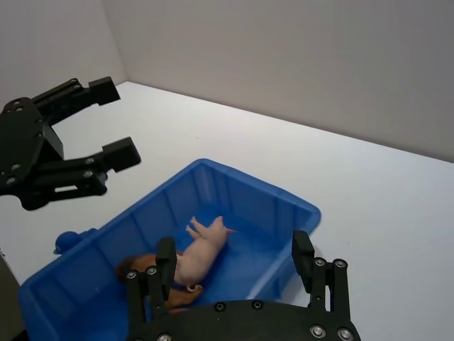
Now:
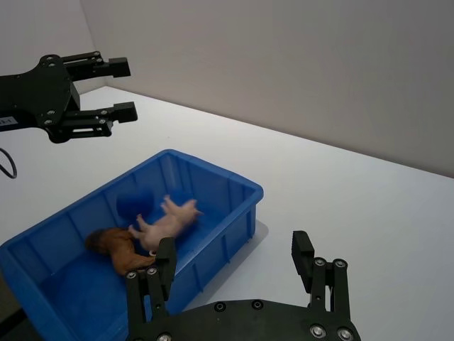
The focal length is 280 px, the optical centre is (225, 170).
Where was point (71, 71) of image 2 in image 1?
moved
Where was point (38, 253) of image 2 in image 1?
[64, 288]
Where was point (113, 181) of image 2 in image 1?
[143, 200]
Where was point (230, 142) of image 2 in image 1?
[267, 143]
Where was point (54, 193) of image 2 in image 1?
[80, 207]
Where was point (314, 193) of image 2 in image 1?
[373, 206]
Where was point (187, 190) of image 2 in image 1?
[224, 204]
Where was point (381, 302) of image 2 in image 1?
out of view
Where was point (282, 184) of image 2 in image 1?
[333, 195]
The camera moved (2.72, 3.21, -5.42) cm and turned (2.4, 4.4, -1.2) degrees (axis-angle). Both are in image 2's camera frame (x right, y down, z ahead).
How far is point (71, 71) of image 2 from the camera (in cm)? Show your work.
Same point in image 1: it moved, so can't triangulate
Estimated depth ≈ 27.4 cm
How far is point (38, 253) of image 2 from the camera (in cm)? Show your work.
Same point in image 1: (64, 288)
Lens distortion: small
With the camera's turn undone = (64, 288) rotated by (-2.4, -4.4, 1.2) degrees = (28, 305)
Parallax in y = 305 - 253 = 52 px
Pixels from centre = 305 - 170 = 135 px
Depth = (focal length × move down - pixels from centre × move ahead) / parallax = (280 × 3.21 - 135 × (-5.42)) / 52 = (898.8 - (-731.7)) / 52 = 1630.5 / 52 = 31.4 cm
